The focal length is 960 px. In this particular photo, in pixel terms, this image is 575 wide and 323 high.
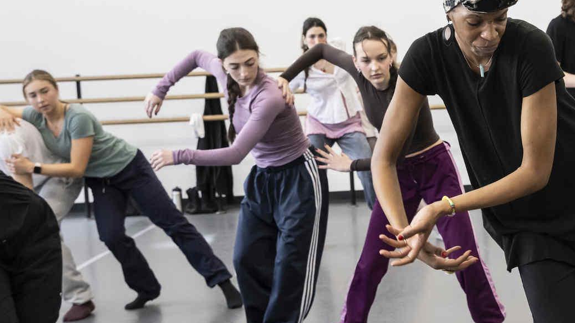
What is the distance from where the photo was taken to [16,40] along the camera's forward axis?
9.53m

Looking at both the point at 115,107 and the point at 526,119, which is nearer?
the point at 526,119

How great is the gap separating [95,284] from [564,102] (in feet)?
14.5

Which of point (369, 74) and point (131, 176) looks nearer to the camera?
point (369, 74)

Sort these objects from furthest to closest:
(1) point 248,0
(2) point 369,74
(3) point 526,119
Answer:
(1) point 248,0, (2) point 369,74, (3) point 526,119

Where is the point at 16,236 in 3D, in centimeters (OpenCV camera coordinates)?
(-85, 24, 310)

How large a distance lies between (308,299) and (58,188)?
1.74m

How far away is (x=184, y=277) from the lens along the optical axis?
6085mm

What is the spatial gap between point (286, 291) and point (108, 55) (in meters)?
5.96

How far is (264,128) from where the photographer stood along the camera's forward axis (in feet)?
12.4

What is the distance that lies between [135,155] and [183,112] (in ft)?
13.5

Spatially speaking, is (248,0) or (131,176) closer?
(131,176)

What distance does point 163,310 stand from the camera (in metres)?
5.24

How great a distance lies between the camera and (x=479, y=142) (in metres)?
2.22

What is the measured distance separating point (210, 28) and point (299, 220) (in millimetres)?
5689

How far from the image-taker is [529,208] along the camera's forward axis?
2.19 meters

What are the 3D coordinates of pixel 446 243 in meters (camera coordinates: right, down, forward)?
(0.65, 0.34, 3.86)

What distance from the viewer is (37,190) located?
5.08 m

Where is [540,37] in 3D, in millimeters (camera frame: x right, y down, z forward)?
(547, -270, 2040)

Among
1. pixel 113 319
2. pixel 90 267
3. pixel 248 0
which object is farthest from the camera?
pixel 248 0

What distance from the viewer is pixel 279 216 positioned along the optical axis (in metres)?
3.95

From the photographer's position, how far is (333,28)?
29.9 ft

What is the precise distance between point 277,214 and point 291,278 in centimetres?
27
